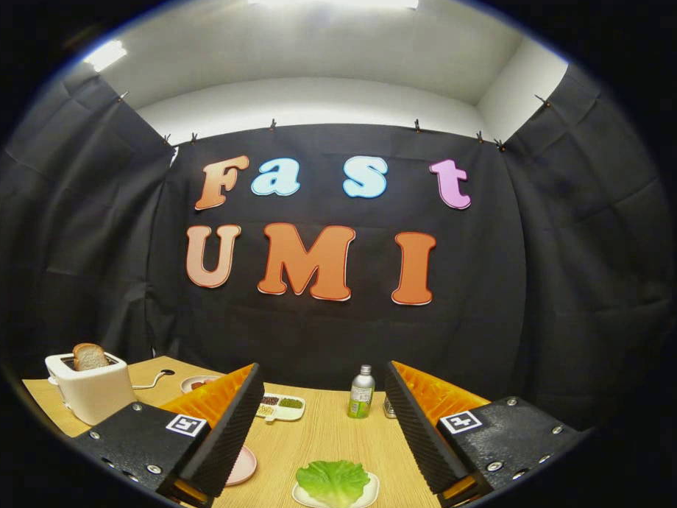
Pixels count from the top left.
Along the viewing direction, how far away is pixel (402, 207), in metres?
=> 1.00m
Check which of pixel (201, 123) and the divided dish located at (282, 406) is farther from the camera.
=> pixel (201, 123)
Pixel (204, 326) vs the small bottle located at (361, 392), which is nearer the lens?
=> the small bottle located at (361, 392)
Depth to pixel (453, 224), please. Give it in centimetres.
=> 96cm
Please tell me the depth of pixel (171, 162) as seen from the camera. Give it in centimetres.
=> 125cm
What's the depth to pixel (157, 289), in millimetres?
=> 985mm
